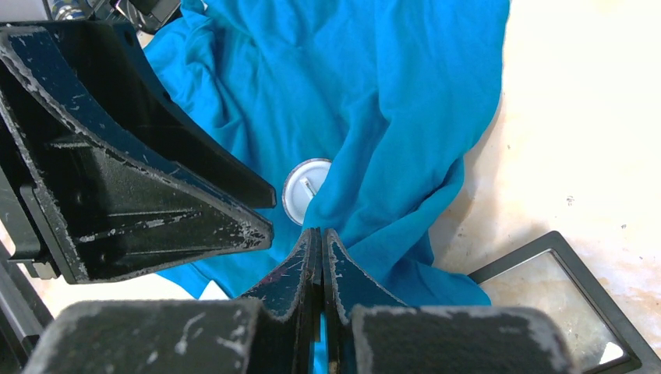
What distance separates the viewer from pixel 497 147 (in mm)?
207

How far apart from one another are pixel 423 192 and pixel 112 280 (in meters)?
0.155

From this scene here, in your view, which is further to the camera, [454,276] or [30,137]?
[454,276]

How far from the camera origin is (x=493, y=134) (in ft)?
0.689

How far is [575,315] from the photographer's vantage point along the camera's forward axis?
0.554ft

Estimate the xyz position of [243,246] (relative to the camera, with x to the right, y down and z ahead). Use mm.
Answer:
(-42, 27, 161)

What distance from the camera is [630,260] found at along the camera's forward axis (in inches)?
6.52

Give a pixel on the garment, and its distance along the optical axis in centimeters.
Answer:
[390, 156], 18.7 centimeters

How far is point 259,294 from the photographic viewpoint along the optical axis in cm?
7.8

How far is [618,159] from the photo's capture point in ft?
0.584

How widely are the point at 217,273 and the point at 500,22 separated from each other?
28.1cm

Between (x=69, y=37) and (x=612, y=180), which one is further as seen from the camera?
(x=612, y=180)

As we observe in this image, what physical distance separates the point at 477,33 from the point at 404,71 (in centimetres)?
5.8

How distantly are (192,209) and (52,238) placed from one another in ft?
0.172

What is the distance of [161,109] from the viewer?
0.165 m

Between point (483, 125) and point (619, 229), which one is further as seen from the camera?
point (483, 125)

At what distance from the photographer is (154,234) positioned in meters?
0.149

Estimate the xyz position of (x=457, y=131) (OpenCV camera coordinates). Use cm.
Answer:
(7.4, -3.4, 19.6)
